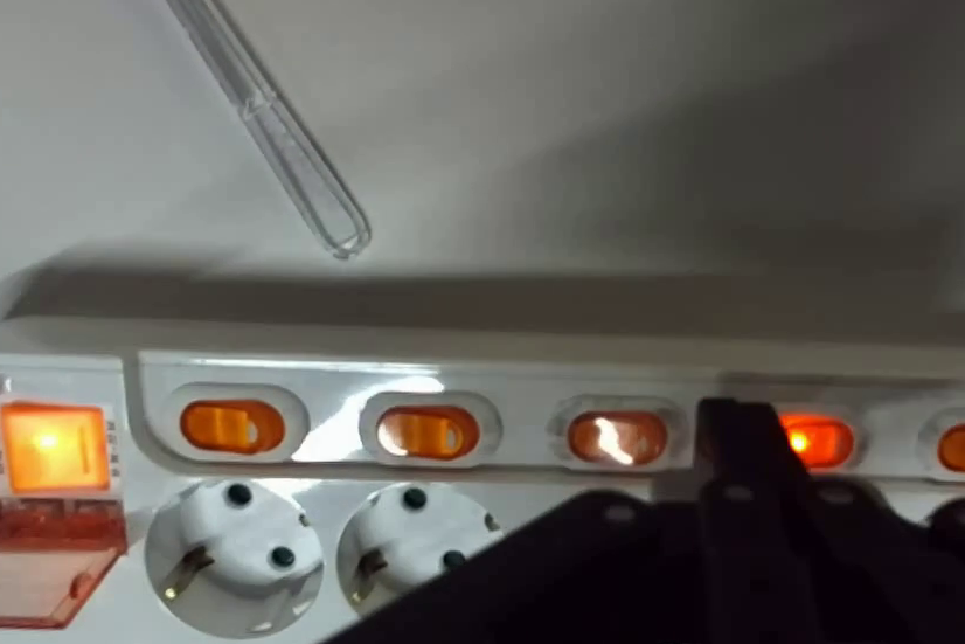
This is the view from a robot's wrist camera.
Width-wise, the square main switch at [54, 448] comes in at 2 cm.
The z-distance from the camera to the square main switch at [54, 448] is 19 cm.
